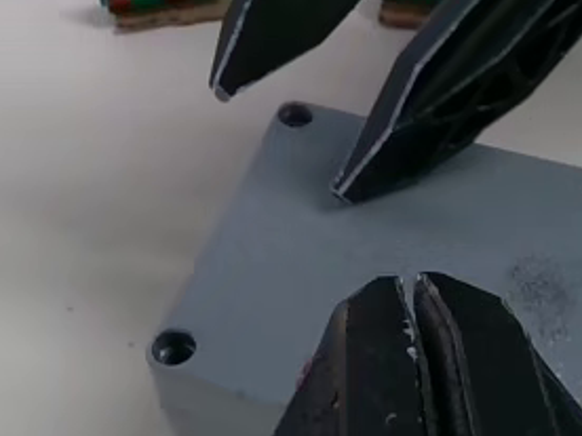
For this image, determine the depth of the surface at 580,365. Use cm. Tell me briefly.
=> Looks like 13.3 centimeters.
How far does the camera sit from the surface at 507,81? Use cm. Tell me briefly.
=> Depth: 15.3 centimeters.
checking depth order, the surface at 51,270 or the surface at 460,133 nearer the camera? Tell me briefly.
=> The surface at 460,133 is nearer.
Distance to the surface at 283,5 exceeds distance to the surface at 534,397 by how much? Use cm. Tell me briefly.
=> Roughly 11.8 centimeters.
Depth reading at the surface at 353,224? Use cm. Tell me briefly.
=> 15.2 centimeters or so.
